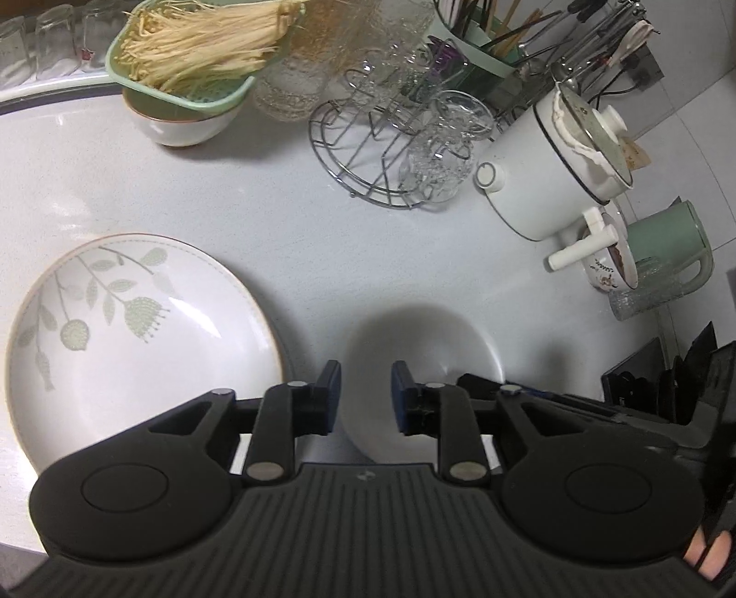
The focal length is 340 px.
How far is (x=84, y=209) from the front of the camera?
207 mm

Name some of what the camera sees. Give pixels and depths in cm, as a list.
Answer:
- leaf-patterned white plate [137,340]: 19.5 cm

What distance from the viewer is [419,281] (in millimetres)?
337

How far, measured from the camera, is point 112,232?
21.7 cm

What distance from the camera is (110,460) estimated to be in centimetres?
5.1

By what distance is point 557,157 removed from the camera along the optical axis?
0.337m

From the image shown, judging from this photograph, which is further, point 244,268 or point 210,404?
point 244,268

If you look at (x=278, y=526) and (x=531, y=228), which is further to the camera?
(x=531, y=228)

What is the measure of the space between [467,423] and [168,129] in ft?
0.890

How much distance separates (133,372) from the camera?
0.617 ft

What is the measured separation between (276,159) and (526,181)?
0.976 feet

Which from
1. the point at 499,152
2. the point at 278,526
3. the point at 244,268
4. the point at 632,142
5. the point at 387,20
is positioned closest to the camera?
the point at 278,526

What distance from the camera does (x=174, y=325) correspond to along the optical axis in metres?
0.208

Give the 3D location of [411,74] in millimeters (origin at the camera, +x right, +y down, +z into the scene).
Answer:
(45, -221, 303)

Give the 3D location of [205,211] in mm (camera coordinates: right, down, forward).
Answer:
(-134, -65, 260)

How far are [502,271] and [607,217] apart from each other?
312mm

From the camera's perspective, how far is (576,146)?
12.37 inches

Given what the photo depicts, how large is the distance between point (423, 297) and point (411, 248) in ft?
0.173
